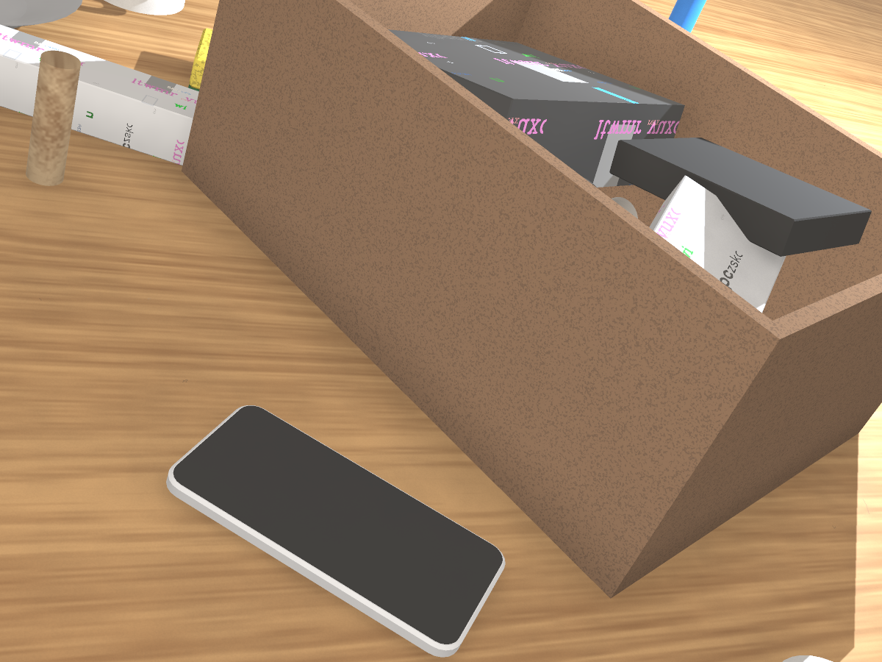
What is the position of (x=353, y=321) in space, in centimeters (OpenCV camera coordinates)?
(-5.1, -0.6, 62.6)

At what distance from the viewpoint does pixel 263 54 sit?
632 millimetres

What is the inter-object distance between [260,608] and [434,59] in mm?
361

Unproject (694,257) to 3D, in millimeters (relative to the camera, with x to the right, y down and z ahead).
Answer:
(139, -41, 584)

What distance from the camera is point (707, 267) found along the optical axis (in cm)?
58.3

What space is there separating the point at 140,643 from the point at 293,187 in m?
0.301

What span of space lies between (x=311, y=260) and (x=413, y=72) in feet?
0.471

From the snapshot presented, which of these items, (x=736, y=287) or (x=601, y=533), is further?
(x=736, y=287)

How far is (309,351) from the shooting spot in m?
0.610

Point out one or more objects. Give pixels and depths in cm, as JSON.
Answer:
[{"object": "cylinder", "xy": [52, 117], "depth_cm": 62.5}]

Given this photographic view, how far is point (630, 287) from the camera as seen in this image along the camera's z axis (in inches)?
19.12

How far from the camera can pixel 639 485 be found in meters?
0.506

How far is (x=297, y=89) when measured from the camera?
24.30 inches

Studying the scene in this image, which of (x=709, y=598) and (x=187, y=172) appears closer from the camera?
(x=709, y=598)

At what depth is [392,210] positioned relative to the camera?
0.583 metres

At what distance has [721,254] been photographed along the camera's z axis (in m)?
0.592

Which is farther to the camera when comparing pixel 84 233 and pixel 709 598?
pixel 84 233

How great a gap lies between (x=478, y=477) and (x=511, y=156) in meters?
0.173
